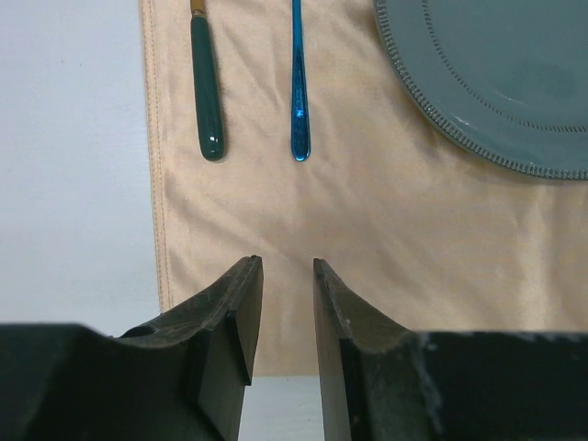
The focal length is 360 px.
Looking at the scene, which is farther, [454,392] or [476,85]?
[476,85]

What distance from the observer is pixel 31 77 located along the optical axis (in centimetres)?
21.9

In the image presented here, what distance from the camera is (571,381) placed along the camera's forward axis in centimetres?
3.0

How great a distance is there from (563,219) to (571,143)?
0.04 meters

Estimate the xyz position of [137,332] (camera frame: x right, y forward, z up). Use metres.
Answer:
(-0.032, 0.070, -0.021)

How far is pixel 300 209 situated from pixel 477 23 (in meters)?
0.14

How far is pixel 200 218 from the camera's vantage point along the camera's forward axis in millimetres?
220

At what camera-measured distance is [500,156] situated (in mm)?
194

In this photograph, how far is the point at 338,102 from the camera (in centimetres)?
21.0

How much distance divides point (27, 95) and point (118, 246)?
0.356 feet

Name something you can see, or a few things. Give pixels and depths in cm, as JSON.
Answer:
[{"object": "green handle", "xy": [208, 92], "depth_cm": 20.5}, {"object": "blue handle", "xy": [299, 92], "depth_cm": 21.0}]

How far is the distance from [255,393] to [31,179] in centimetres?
19.7

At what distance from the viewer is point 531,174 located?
194 mm

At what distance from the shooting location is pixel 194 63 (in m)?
0.20

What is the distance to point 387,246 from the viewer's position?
0.22 m

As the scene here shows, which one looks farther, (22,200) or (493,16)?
(22,200)

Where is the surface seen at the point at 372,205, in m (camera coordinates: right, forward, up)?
(0.044, 0.215, 0.011)

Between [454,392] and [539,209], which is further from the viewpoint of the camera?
[539,209]
